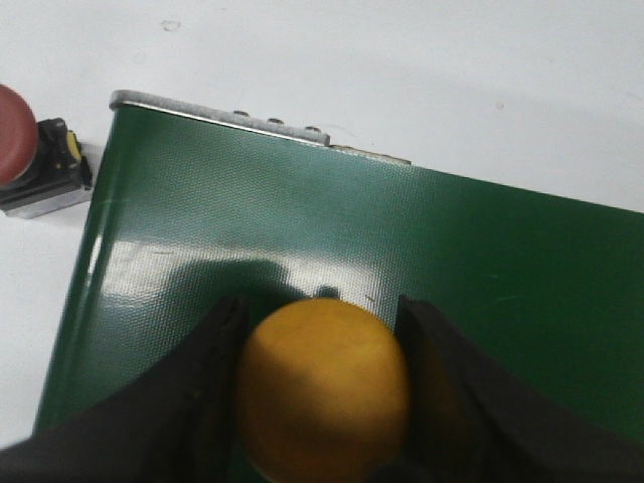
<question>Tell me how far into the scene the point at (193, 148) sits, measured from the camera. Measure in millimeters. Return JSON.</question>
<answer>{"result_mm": 180}</answer>
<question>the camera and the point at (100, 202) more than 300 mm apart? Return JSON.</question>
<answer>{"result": false}</answer>
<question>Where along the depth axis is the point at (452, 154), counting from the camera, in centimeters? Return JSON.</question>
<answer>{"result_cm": 26.7}</answer>
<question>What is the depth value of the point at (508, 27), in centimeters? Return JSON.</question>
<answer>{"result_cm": 28.9}</answer>
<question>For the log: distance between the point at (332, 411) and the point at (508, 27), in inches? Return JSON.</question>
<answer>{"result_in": 10.3}</answer>
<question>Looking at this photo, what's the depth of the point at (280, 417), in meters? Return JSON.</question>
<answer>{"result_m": 0.103}</answer>
